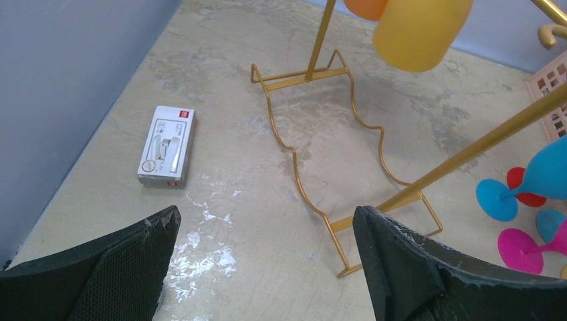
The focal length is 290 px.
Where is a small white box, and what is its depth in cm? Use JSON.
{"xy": [164, 163], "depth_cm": 36.8}
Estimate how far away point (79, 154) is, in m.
0.399
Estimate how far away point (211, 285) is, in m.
0.348
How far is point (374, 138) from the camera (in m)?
0.491
